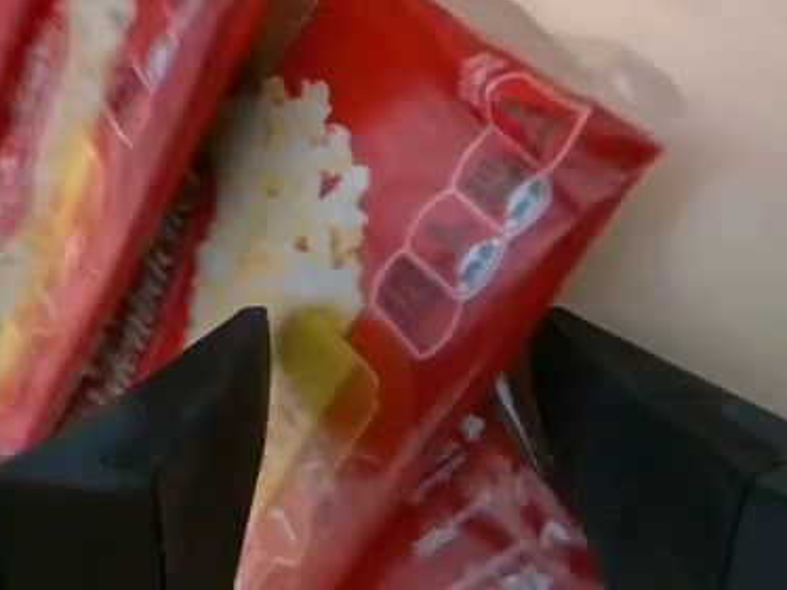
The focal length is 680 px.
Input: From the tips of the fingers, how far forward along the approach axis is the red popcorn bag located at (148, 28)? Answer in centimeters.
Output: 3.7
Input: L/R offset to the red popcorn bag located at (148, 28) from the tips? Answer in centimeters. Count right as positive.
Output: -4.8
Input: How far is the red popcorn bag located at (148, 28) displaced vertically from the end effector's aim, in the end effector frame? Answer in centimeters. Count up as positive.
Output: 4.3
